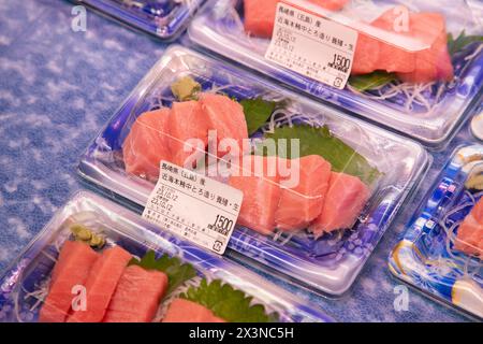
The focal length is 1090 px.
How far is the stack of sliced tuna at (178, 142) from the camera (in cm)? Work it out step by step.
Edges: (126, 137), (248, 136)
Actual size ~ 7.9 cm
Apparent size = sqrt((248 - 126)**2 + (137 - 136)**2) = 122 px
Distance from the camera = focal length * actual size / apparent size = 1090 * 7.9 / 122 = 70.6 cm
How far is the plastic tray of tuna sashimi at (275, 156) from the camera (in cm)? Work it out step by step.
Edges: (121, 103), (388, 226)
Actual size ~ 18.9 cm
Apparent size = sqrt((388 - 121)**2 + (226 - 103)**2) = 294 px
Distance from the camera = focal length * actual size / apparent size = 1090 * 18.9 / 294 = 70.1 cm
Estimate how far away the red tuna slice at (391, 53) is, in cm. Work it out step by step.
Edges: (389, 9), (399, 72)
Actual size ~ 4.4 cm
Apparent size = sqrt((399 - 389)**2 + (72 - 9)**2) = 64 px
Distance from the camera = focal length * actual size / apparent size = 1090 * 4.4 / 64 = 74.9 cm
